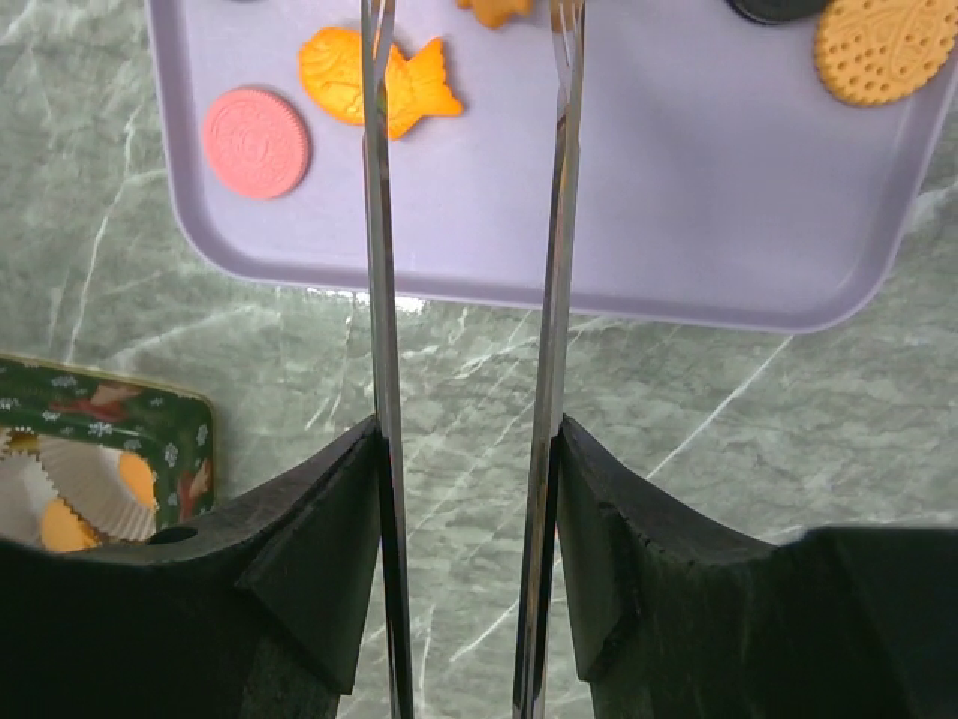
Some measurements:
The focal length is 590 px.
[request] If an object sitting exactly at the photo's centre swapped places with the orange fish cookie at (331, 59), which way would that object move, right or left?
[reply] Left
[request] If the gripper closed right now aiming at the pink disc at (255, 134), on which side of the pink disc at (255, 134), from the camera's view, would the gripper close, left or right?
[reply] Right
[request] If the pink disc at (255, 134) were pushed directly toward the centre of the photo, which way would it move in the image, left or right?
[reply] Right
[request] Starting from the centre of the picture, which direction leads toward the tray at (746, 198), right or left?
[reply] Right
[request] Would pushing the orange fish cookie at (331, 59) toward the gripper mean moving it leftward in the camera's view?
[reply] No
